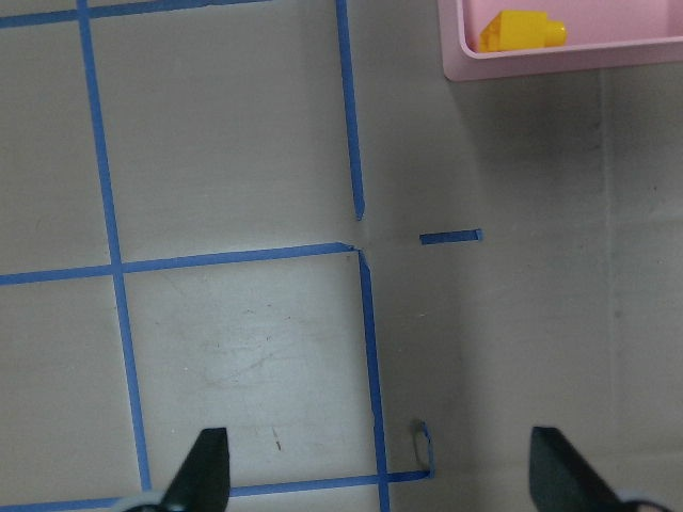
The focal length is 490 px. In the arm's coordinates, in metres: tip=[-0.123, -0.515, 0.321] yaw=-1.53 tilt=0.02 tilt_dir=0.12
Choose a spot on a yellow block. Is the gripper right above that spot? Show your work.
Yellow block: at (513, 29)
Where the gripper would land: (357, 286)
Gap right in the picture ~ 0.128 m
Gap up in the picture ~ 0.219 m
Picture right, in the arm's axes = (cos(yaw), sin(yaw)) = (cos(-1.53), sin(-1.53)) = (0.041, -0.999)
Picture up, in the arm's axes = (-sin(yaw), cos(yaw)) = (0.999, 0.041)
Move = gap right * picture right + gap up * picture up = 0.128 * (0.041, -0.999) + 0.219 * (0.999, 0.041) = (0.224, -0.119) m
Target = tip + move = (-0.123, -0.515) + (0.224, -0.119) = (0.101, -0.634) m
Distance to move = sqrt(0.224**2 + (-0.119)**2) = 0.254 m
Lined up (within 0.02 m)? 0.254 >= 0.02, so no
